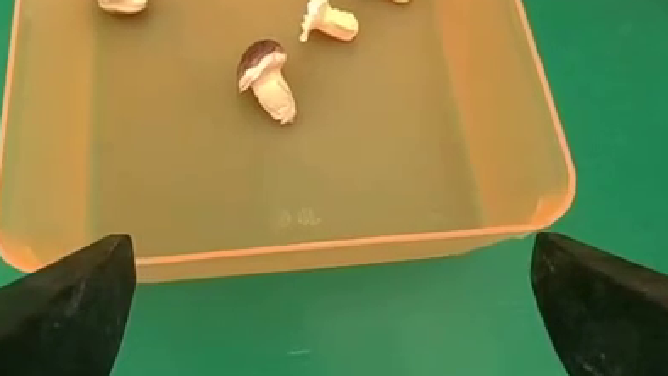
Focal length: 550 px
Query: How far from the camera would you say the spot at pixel (451, 119) is? Tell me briefly.
Result: I'd estimate 25.6 centimeters.
Query: What distance separates the spot at pixel (275, 9) from the spot at pixel (555, 82)? Tell me briefly.
Result: About 13.9 centimeters, straight-line.
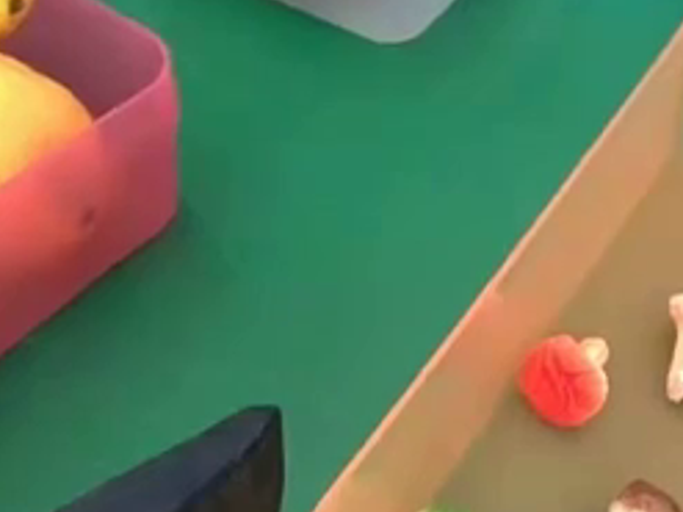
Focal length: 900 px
Query: How far from the camera would you say the spot at pixel (158, 283) is? Tell me briefly.
Result: I'd estimate 32.9 centimeters.
Query: What distance separates the spot at pixel (37, 89) from the spot at pixel (488, 42)? Tell me briefly.
Result: About 19.7 centimeters, straight-line.
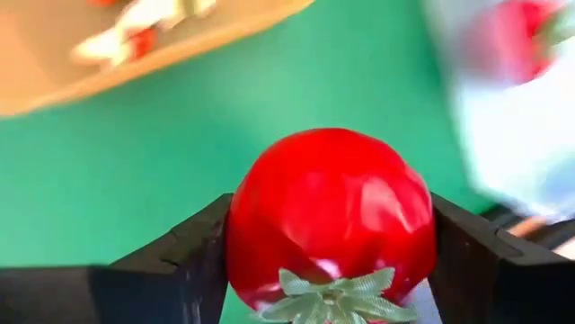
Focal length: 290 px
Query: How far from the camera would you say the spot at pixel (289, 112) is? Tell me briefly.
Result: I'd estimate 22.5 centimeters.
Query: What distance separates the spot at pixel (526, 105) from the spot at pixel (289, 112)? Tell me briefly.
Result: About 17.9 centimeters, straight-line.
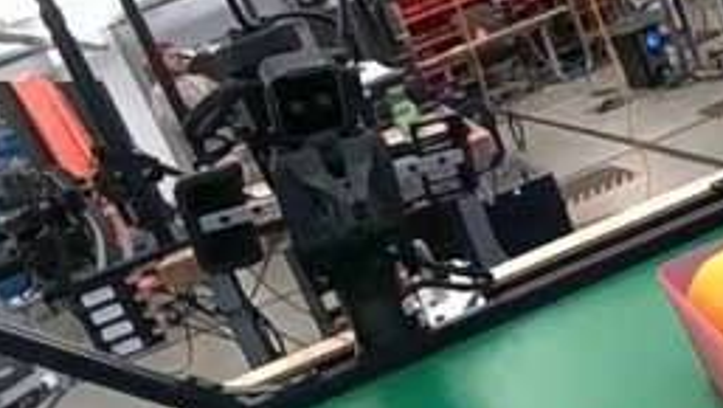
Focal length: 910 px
Query: How far from the camera would you say the spot at pixel (313, 113) is? Tell me briefly.
Result: I'd estimate 60.9 centimeters.
Query: What distance separates the spot at pixel (457, 18) from the spot at pixel (623, 32)? Tell me briefly.
Result: About 85.0 centimeters, straight-line.
